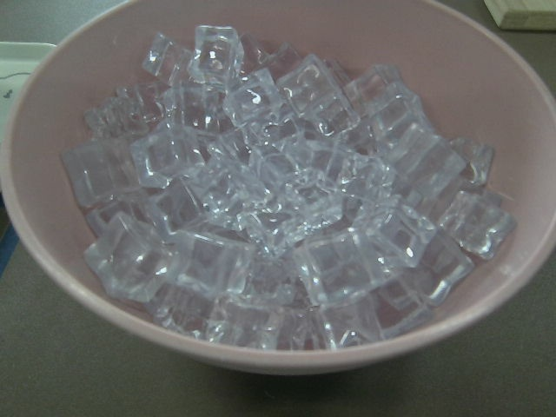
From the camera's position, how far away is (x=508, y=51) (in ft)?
0.58

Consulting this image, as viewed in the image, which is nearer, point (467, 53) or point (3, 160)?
point (3, 160)

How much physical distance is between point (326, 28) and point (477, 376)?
192mm

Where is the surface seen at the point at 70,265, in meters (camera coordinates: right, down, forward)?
(-0.065, 0.017, 0.126)

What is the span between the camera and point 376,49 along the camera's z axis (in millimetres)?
219

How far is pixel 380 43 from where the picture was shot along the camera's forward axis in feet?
0.71

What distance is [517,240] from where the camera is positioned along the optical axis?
0.14 m

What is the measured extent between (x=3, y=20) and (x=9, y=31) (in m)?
0.02

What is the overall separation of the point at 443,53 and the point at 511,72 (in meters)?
0.04

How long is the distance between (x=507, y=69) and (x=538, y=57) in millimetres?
207

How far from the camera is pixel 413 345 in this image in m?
0.10

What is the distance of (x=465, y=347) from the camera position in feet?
0.64

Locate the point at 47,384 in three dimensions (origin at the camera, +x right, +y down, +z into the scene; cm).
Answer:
(-10.5, 7.9, 18.2)

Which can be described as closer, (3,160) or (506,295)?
(506,295)

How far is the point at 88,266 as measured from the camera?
0.14 metres

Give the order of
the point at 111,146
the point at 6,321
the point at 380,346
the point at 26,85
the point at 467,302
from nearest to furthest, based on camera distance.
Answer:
1. the point at 380,346
2. the point at 467,302
3. the point at 26,85
4. the point at 111,146
5. the point at 6,321

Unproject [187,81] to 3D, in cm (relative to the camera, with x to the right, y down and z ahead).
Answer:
(-4.7, -6.7, 20.8)

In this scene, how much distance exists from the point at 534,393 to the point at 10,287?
0.856 feet

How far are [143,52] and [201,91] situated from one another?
3.4 centimetres

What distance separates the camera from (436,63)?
0.21 meters

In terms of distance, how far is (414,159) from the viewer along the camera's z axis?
0.599ft

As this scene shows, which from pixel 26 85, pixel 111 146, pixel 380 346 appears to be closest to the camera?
pixel 380 346

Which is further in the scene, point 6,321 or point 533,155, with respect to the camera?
point 6,321
